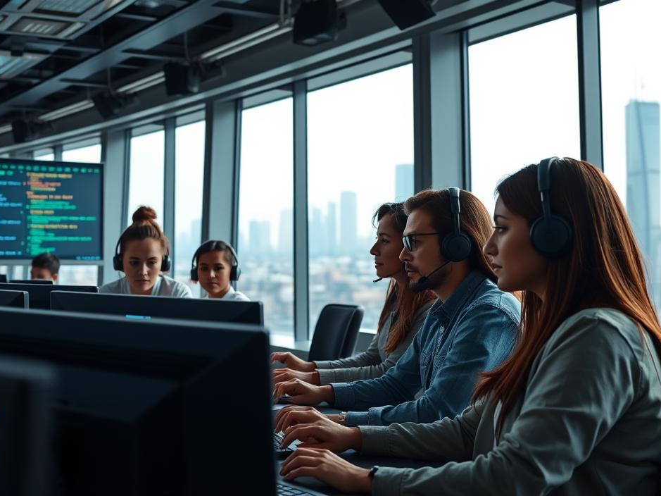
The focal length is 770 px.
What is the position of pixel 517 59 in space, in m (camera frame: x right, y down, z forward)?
(1.01, -1.02, 4.26)

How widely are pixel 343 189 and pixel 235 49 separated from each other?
1.27m

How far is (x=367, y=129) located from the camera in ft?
16.7

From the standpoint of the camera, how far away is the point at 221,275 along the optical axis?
11.7 ft

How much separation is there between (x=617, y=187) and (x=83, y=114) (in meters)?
5.74

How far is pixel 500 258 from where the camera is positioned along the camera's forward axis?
148 centimetres

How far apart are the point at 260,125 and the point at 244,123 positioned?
0.22 meters

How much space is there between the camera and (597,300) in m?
1.33

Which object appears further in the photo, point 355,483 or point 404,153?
point 404,153

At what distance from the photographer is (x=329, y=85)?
549 centimetres

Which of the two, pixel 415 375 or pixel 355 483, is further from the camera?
pixel 415 375

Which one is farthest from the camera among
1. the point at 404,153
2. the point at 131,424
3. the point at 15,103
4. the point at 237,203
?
the point at 15,103

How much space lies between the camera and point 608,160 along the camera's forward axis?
12.4 ft

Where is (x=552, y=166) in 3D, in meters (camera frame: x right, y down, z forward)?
(0.39, -0.14, 1.38)

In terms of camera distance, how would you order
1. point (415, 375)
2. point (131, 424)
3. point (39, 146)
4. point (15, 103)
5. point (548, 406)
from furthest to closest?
point (39, 146), point (15, 103), point (415, 375), point (548, 406), point (131, 424)

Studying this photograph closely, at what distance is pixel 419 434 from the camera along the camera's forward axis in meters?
1.60

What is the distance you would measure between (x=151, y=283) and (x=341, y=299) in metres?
2.13

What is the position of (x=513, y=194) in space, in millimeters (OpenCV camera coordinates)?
(339, -100, 1458)

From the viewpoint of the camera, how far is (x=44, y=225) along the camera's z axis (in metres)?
5.70

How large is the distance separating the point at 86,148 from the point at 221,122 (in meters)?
3.06

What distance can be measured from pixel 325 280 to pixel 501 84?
74.3 inches

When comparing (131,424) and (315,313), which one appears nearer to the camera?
(131,424)

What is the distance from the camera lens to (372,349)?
2859 millimetres
